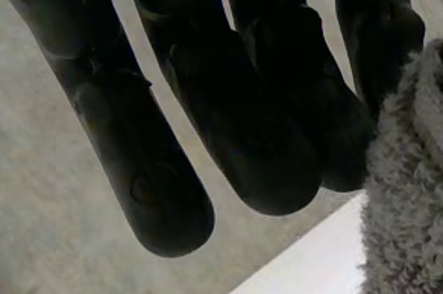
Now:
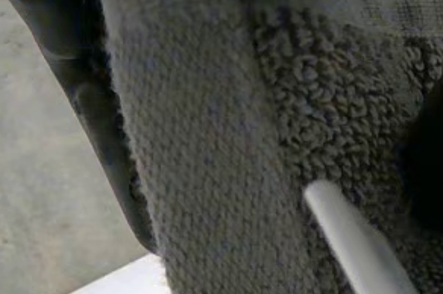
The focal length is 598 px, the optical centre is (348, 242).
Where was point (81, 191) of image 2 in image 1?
[156, 263]
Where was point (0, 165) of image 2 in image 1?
[94, 256]
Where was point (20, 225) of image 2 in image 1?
out of view
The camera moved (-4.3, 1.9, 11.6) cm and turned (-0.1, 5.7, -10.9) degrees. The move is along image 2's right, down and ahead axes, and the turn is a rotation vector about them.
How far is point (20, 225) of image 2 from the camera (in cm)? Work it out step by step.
Same point in image 1: out of view, so can't triangulate
Depth by eye ≈ 51.3 cm
